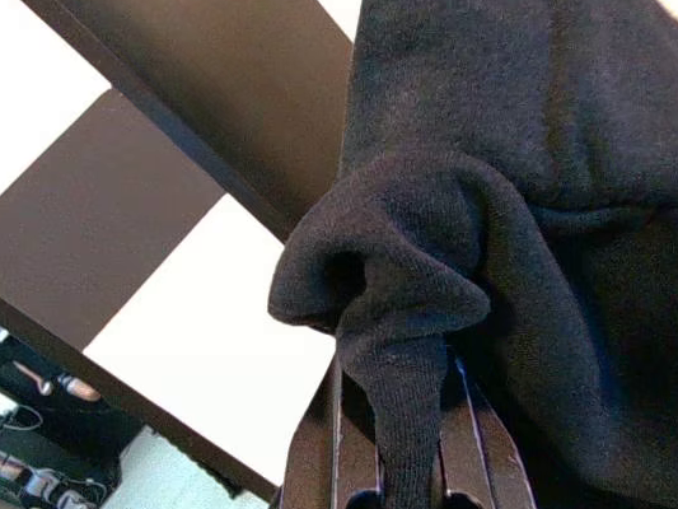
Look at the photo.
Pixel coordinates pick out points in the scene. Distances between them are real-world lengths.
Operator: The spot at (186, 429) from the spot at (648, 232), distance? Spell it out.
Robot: Eighty-three centimetres.
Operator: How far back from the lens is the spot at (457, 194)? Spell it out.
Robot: Seven centimetres.
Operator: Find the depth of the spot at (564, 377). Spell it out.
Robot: Eight centimetres.
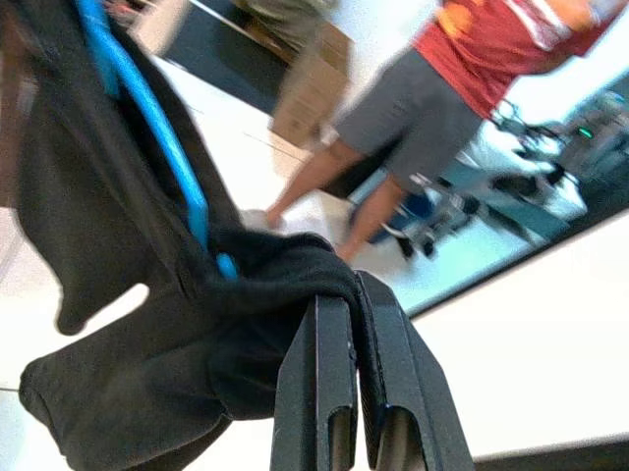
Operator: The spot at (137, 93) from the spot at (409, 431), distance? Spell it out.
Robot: Fourteen centimetres.
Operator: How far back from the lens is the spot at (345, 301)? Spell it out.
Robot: Nine centimetres.
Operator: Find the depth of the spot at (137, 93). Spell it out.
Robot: Fourteen centimetres.
